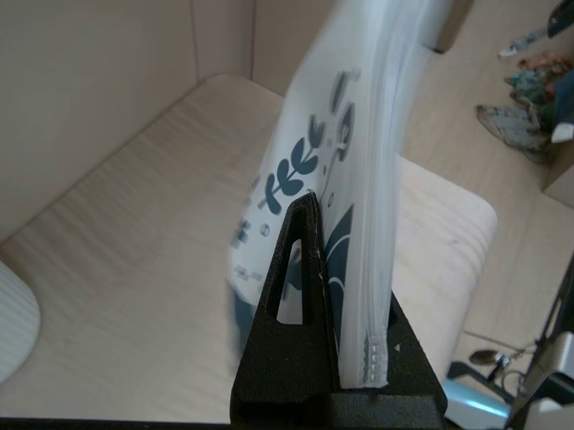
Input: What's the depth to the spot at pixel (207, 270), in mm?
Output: About 329 millimeters.
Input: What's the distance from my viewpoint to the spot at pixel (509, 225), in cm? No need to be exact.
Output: Depth: 134 centimeters.
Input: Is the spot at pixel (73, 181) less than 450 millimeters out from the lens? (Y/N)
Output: Y.
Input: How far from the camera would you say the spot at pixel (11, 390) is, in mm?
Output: Roughly 258 millimeters from the viewpoint.
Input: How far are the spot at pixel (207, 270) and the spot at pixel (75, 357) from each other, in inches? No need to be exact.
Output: Somewhere around 5 inches.
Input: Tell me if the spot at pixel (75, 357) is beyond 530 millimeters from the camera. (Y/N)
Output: N.
